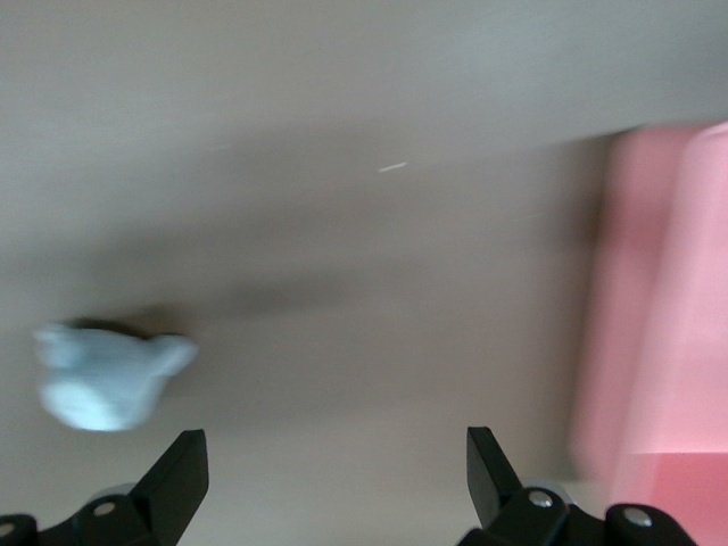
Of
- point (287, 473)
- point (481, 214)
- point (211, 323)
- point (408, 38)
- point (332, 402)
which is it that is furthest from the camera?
point (287, 473)

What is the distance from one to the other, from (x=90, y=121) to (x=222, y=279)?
0.15 m

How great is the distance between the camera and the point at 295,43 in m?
0.31

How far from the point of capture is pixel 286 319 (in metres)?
0.39

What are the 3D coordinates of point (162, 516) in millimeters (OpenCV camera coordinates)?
(-54, 65, 116)

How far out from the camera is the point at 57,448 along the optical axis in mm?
449

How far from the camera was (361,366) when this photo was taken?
1.316 ft

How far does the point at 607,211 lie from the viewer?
33.8 centimetres

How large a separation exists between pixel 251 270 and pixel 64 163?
167 millimetres

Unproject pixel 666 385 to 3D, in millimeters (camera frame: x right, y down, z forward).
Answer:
(271, 100, 395)

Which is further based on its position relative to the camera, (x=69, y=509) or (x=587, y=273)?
(x=69, y=509)

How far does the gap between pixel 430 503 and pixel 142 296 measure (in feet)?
1.16

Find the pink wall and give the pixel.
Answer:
[648, 330]

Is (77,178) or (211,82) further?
(77,178)

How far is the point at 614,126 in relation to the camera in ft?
1.04

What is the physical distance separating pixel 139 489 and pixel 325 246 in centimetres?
26.0

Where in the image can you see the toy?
(108, 381)

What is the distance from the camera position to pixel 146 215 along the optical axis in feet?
1.17

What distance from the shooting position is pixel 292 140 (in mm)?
331
